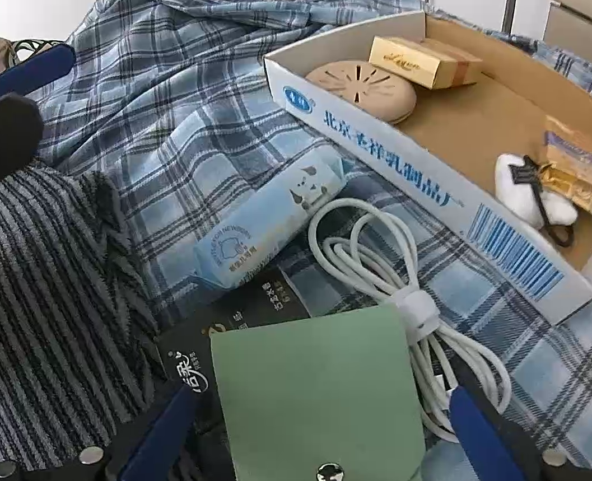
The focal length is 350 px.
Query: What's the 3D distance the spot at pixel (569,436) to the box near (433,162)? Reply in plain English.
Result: Going straight from the spot at pixel (569,436) to the box near (433,162) covers 14.5 centimeters.
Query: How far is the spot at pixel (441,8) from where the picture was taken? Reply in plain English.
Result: The estimated depth of the spot at pixel (441,8) from the camera is 131.4 centimeters.
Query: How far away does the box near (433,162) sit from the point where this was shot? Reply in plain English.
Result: From the viewpoint of this photo, the box near (433,162) is 14.7 centimeters away.
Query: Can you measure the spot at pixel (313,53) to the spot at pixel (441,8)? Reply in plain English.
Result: The spot at pixel (313,53) and the spot at pixel (441,8) sit about 164.2 centimeters from each other.
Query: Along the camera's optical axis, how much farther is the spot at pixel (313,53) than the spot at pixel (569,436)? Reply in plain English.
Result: Behind the spot at pixel (569,436), at a greater camera distance, sits the spot at pixel (313,53), by 14.0 centimeters.
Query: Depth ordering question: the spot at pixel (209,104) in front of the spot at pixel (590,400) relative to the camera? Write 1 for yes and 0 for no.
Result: 0
